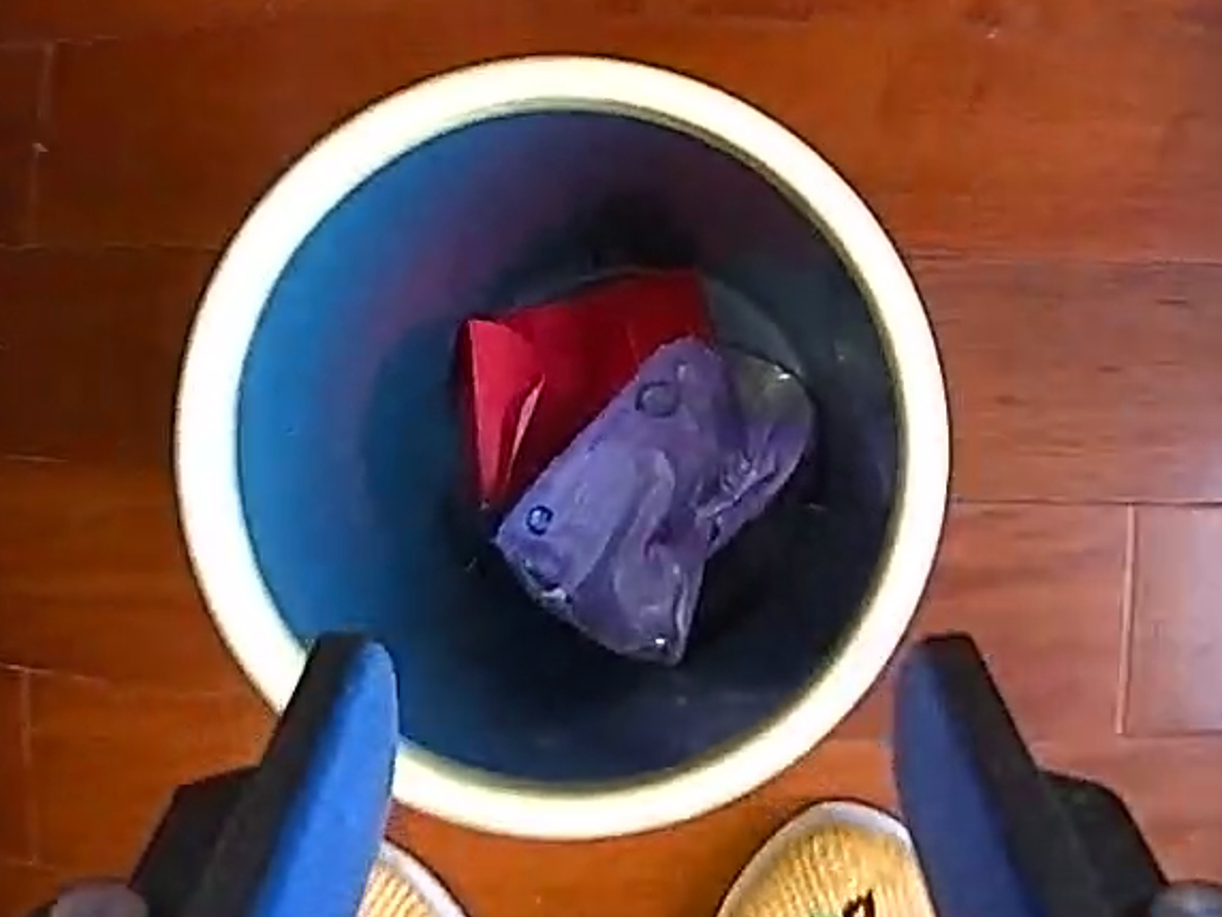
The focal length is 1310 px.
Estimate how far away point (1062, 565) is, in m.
0.61
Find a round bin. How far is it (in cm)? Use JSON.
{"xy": [214, 437], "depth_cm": 39.8}
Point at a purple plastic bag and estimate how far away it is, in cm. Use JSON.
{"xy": [641, 522], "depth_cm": 54.8}
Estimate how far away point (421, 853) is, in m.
0.64
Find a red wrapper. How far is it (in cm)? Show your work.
Location: (567, 362)
Edge pixels: (518, 306), (604, 409)
Span in pixels = sqrt((604 - 518)^2 + (409 - 306)^2) = 134 px
Physical span: about 5.9 cm
Depth = focal length * physical span / span in pixels = 1310 * 5.9 / 134 = 57.7 cm
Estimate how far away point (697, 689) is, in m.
0.52
